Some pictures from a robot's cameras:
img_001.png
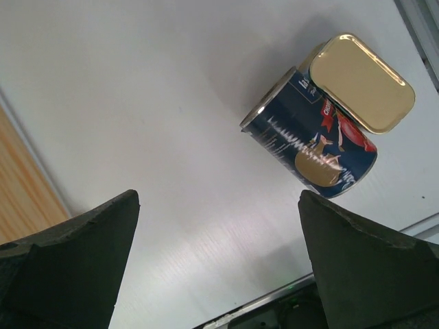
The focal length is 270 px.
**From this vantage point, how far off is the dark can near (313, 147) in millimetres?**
228 millimetres

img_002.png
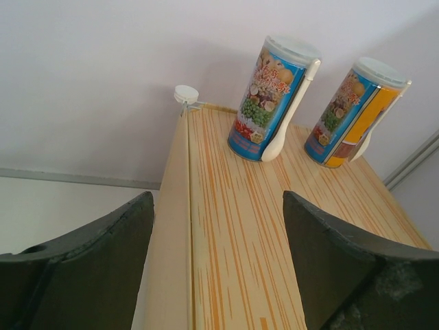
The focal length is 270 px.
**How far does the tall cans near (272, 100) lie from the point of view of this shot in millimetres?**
294 millimetres

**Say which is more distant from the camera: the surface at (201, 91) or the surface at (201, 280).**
the surface at (201, 91)

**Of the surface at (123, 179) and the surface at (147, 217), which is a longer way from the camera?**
the surface at (123, 179)

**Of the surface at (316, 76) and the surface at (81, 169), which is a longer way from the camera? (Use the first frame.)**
the surface at (81, 169)

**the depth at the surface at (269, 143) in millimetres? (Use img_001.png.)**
243 millimetres

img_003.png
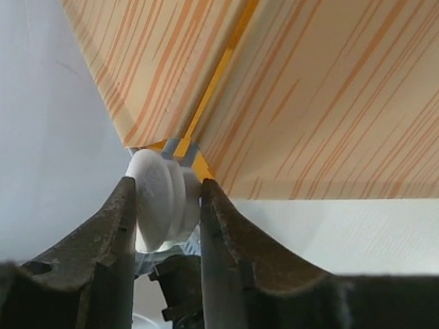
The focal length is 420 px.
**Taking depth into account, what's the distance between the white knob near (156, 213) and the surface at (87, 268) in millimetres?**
58 millimetres

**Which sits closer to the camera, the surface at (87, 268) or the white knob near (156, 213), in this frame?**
the surface at (87, 268)

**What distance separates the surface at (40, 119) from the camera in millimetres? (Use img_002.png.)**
503 millimetres

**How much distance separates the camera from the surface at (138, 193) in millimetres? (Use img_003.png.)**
137 millimetres

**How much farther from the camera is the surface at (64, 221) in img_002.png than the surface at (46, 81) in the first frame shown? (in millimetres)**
208 millimetres

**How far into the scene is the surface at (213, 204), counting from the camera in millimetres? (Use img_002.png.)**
270 millimetres

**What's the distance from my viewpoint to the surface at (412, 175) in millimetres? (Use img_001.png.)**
295 millimetres

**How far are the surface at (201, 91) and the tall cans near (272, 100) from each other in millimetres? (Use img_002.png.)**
260 millimetres

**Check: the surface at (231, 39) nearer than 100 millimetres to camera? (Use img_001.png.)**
no

